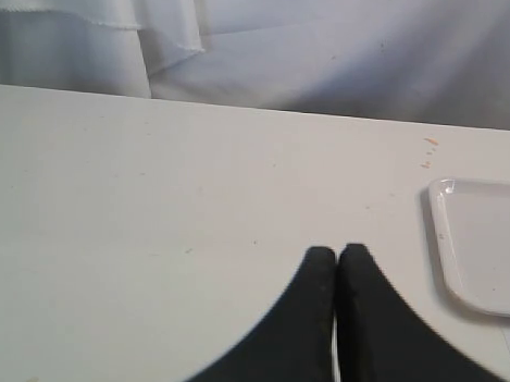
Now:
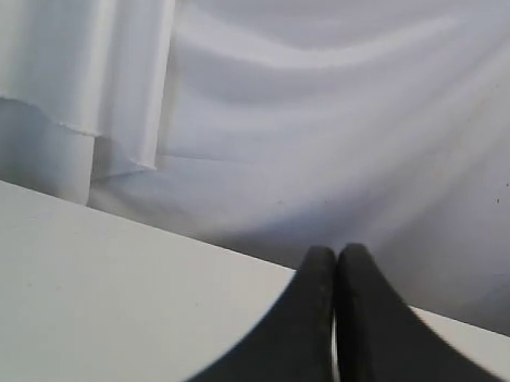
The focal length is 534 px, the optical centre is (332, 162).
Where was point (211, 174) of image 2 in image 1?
[259, 43]
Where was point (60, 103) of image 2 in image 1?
[93, 3]
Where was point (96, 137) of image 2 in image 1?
[138, 31]
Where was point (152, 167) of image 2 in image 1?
[201, 49]
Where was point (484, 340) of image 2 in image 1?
out of view
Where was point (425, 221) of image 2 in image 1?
[492, 41]
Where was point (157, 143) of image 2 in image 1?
[198, 23]
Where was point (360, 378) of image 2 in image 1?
on the gripper
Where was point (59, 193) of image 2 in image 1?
[122, 94]
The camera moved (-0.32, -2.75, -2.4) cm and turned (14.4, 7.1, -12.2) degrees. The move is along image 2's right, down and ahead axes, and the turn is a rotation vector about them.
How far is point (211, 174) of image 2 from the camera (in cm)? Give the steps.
Same point in image 1: (259, 43)
Lens distortion: small
With the camera's turn undone = (259, 43) rotated by (-14.4, -7.1, 12.2) degrees = (206, 158)
Disparity in y = 158 − 174 = -16 px
Pixels from centre = 158 − 162 = -4 px
Depth = (focal length × move down − pixels from centre × move ahead) ÷ disparity = (534 × (-2.75) − (-4) × (-2.4)) ÷ (-16) = (-1468.5 − 9.6) ÷ (-16) = -1478.1 ÷ (-16) = 92.4 cm
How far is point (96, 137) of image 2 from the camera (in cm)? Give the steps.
Same point in image 1: (138, 31)
Lens distortion: small
With the camera's turn undone = (138, 31) rotated by (-14.4, -7.1, 12.2) degrees = (88, 119)
Disparity in y = 119 − 137 = -18 px
Pixels from centre = 119 − 162 = -43 px
Depth = (focal length × move down − pixels from centre × move ahead) ÷ disparity = (534 × (-2.75) − (-43) × (-2.4)) ÷ (-18) = (-1468.5 − 103.2) ÷ (-18) = -1571.7 ÷ (-18) = 87.3 cm
